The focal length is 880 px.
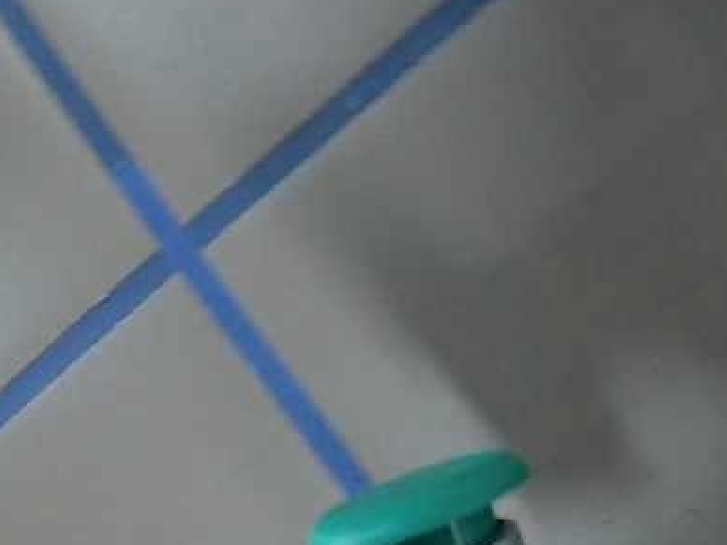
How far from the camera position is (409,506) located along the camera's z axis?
152 mm

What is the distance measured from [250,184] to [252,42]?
0.146 ft

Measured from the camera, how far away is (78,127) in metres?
0.303

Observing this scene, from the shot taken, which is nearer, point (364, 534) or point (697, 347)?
point (364, 534)

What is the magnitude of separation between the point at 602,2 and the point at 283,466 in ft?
0.574

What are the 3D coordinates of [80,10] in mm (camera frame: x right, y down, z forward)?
(-92, -85, 302)

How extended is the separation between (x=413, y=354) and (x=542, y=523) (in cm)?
6.6

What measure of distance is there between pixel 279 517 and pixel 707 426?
5.50 inches

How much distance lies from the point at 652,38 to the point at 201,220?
15.1 cm

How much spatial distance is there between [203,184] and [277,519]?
4.43 inches

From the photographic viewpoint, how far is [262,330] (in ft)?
0.944

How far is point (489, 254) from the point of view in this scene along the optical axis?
10.58 inches

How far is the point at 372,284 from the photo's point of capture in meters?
0.278

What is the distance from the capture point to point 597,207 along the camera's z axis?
0.260 meters

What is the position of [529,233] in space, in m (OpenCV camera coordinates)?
(0.050, -0.012, 0.266)

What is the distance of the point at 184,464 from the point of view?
0.295 metres

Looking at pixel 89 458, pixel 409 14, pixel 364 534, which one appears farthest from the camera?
pixel 89 458

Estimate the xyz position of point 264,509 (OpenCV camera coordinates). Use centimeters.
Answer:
(-3.3, 7.9, 28.9)

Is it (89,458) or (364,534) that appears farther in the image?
(89,458)

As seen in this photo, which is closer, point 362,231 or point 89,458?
point 362,231

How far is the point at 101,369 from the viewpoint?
0.992 ft

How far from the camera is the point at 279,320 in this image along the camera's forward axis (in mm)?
286

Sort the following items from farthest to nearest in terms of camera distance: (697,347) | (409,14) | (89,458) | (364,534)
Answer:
(89,458), (409,14), (697,347), (364,534)
